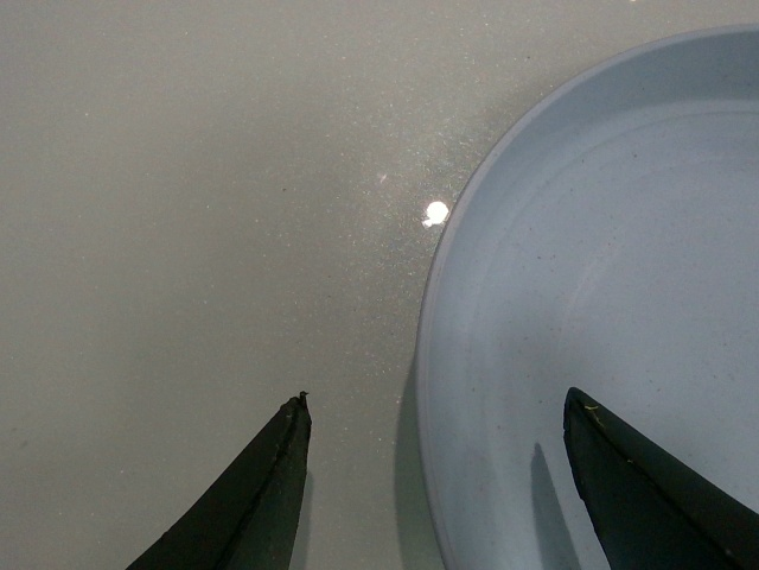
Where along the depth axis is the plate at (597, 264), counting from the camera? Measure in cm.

13.3 centimetres

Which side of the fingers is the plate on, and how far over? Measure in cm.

right by 5.2 centimetres

